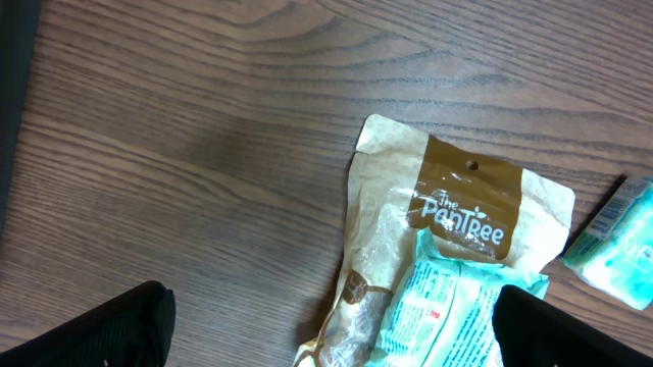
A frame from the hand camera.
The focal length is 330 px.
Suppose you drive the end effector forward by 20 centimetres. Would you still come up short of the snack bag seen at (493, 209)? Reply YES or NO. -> NO
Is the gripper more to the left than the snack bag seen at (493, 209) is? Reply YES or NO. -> YES
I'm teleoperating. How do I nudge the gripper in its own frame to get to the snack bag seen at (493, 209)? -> right by 10.6 centimetres / down by 3.4 centimetres / forward by 11.1 centimetres
